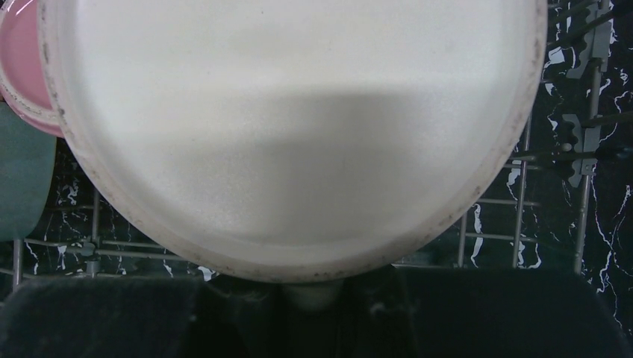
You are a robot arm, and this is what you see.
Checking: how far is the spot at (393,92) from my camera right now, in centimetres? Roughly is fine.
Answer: 7 cm
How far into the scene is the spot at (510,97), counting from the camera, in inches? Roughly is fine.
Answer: 3 in
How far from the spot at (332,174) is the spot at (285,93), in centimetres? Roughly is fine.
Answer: 2 cm
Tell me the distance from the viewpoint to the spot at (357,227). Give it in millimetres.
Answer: 71 mm
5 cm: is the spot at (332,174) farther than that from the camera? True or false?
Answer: True
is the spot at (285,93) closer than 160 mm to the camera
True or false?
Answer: True
